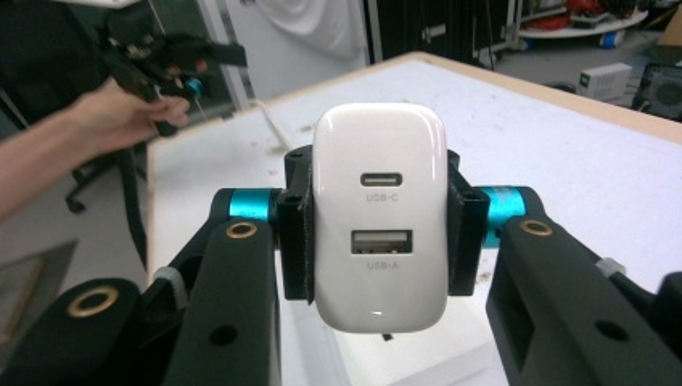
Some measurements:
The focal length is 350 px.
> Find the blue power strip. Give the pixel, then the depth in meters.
I don't see any blue power strip in this image.
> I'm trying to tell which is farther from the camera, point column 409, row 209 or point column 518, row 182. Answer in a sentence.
Point column 518, row 182 is the farther one.
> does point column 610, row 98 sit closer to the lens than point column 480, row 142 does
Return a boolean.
False
